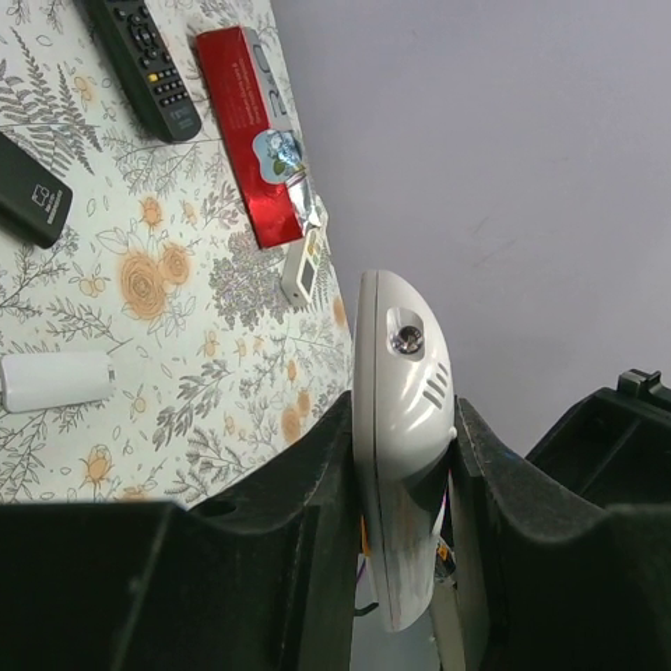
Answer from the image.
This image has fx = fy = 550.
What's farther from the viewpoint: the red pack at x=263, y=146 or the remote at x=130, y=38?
red pack

